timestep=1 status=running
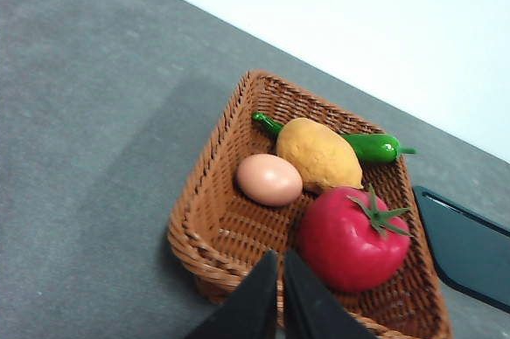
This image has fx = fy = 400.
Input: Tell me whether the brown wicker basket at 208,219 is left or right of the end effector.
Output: Left.
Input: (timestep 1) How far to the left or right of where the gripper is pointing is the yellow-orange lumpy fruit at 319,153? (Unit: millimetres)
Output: 35 mm right.
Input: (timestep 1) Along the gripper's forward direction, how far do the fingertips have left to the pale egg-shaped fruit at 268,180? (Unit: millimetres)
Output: Approx. 198 mm.
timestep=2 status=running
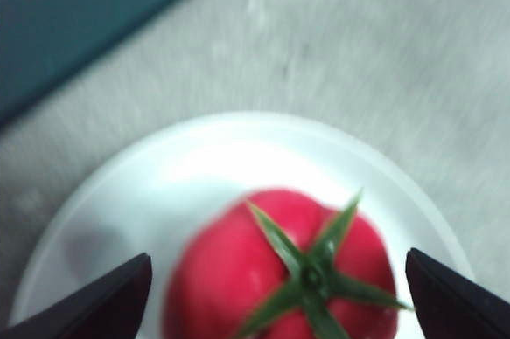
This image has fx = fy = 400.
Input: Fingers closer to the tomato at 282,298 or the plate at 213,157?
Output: The tomato.
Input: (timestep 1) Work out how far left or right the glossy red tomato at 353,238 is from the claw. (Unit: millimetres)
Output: 49 mm right.
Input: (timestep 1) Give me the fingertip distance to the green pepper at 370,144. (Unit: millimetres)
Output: Approx. 316 mm.
